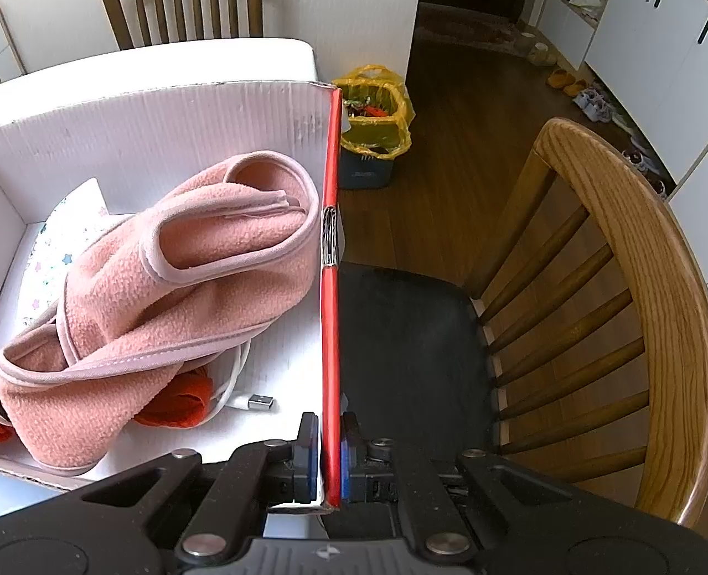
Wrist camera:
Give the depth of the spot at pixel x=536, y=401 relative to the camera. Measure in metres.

It's 0.502 m away.

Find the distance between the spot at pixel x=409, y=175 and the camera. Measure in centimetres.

Maybe 133.9 cm.

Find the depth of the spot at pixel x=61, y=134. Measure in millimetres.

Depth: 217 mm.

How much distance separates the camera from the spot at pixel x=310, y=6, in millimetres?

The depth is 998 mm.

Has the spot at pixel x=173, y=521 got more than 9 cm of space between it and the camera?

No.

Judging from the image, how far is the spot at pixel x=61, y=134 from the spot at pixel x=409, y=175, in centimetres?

Roughly 121.4 cm in a straight line.

